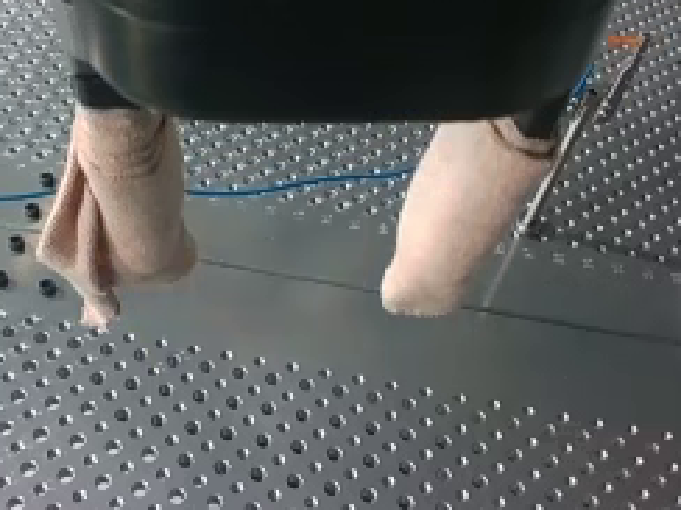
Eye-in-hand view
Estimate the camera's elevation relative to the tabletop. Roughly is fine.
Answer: approx. 43 centimeters
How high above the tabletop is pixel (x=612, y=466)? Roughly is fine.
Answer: approx. 0 centimeters
